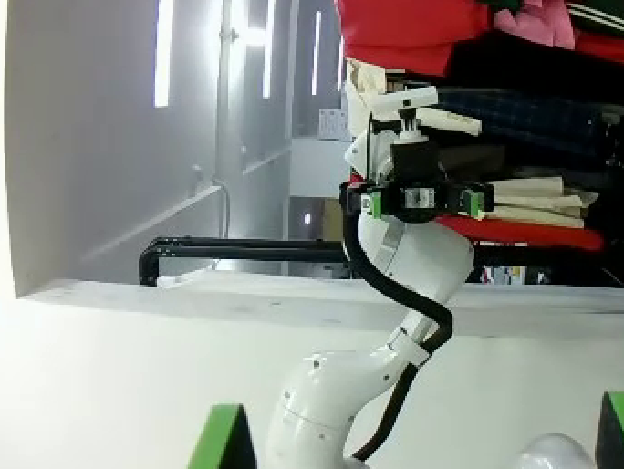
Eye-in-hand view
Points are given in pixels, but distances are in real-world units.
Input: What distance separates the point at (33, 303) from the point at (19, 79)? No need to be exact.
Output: 0.7 m.
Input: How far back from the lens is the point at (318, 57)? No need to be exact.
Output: 6.1 m.
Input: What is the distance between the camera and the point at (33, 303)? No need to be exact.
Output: 2.0 m.
